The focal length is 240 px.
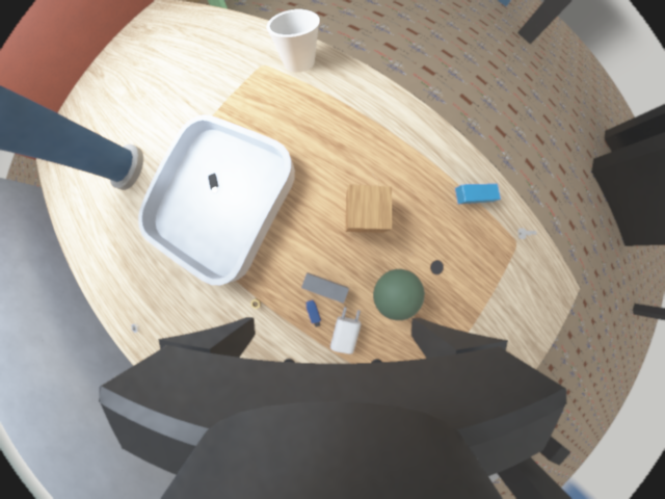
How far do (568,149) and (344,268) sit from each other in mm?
1872

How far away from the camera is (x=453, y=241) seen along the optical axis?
331 millimetres

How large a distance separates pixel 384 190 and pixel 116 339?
0.562m

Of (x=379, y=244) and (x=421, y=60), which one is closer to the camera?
(x=379, y=244)

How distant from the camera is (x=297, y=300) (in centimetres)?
32.8

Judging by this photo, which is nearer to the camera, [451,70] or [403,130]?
[403,130]

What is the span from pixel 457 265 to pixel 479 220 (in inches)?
3.24

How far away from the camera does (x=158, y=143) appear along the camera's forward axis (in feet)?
1.086

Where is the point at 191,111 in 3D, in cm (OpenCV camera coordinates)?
(-25.3, -24.8, 33.2)

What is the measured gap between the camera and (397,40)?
0.973 meters

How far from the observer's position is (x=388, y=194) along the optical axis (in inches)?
10.97

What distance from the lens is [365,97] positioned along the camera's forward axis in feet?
1.097

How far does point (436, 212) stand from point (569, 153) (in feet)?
5.616

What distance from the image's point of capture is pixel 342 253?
330mm

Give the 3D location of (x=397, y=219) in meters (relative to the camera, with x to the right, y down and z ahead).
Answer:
(0.092, -0.042, 0.331)

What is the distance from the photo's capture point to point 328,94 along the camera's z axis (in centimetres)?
33.4

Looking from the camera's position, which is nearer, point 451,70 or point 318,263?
point 318,263

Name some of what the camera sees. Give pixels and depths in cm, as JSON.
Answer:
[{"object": "coin", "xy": [436, 267], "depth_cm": 32.8}, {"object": "tray", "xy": [222, 214], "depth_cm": 32.6}, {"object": "ball", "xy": [398, 294], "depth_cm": 26.4}, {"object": "block", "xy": [325, 287], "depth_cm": 30.9}, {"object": "cube", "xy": [368, 208], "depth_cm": 27.8}, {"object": "charger", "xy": [345, 333], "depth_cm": 30.4}]
